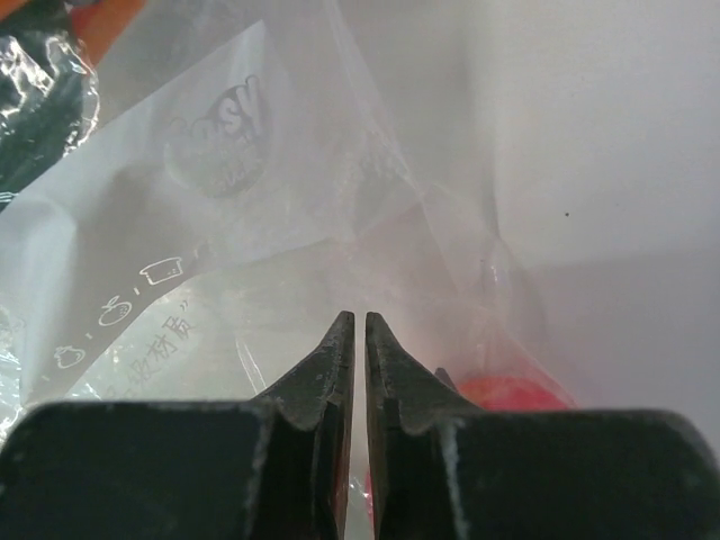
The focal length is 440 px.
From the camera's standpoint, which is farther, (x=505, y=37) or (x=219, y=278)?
(x=219, y=278)

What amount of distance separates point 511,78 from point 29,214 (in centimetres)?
19.9

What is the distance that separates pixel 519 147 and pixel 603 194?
3.6 centimetres

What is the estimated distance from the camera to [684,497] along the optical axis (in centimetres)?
3.0

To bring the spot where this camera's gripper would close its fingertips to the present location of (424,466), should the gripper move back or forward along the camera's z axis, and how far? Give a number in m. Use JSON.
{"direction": "back", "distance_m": 0.113}

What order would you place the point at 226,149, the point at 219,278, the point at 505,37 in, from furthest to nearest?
the point at 219,278, the point at 226,149, the point at 505,37

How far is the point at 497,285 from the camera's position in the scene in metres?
0.17

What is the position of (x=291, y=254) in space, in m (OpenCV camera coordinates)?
(-0.030, -0.006, 0.186)

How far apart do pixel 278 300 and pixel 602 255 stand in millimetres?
132

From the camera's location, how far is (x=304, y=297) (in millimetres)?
189

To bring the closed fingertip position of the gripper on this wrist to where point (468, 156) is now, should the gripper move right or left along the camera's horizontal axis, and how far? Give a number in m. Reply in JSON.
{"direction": "right", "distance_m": 0.041}

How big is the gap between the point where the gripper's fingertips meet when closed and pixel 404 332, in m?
0.04

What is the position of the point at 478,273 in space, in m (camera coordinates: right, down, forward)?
(0.045, 0.002, 0.173)

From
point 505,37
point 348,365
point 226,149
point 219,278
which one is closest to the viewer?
point 348,365

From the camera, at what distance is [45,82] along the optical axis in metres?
0.16

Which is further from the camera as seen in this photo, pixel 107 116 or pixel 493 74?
pixel 107 116

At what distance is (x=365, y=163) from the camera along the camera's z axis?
0.17 metres

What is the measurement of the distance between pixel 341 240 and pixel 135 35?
11.0 centimetres

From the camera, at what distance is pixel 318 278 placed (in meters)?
0.19

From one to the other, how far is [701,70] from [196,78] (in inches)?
7.07

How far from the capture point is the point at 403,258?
17.5cm

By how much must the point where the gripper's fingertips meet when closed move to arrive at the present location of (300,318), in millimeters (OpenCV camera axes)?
(-25, 4, 41)

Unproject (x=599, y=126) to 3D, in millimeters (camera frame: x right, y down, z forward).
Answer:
(83, -50, 154)

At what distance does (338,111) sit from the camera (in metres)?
0.16

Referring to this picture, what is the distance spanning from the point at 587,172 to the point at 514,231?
3.3 cm

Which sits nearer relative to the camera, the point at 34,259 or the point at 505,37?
the point at 505,37

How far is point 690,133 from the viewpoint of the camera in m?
0.15
